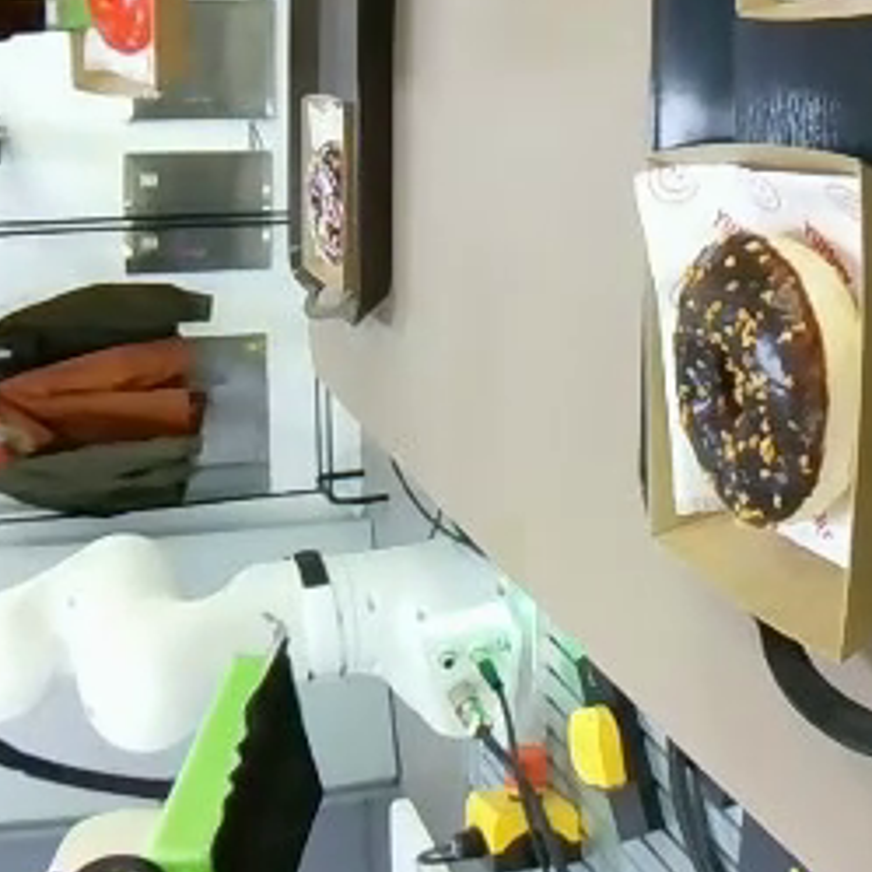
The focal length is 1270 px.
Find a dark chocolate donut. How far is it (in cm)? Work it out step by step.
Position in the image: (751, 348)
Edges: (741, 232), (763, 522)
Size in pixels = sqrt((763 - 741)^2 + (522 - 232)^2) = 291 px
Physical size ≈ 9.2 cm
Distance = focal length * physical size / size in pixels = 1270 * 9.2 / 291 = 40.2 cm
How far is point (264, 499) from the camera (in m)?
4.391
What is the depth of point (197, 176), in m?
4.168
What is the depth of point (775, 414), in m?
0.382
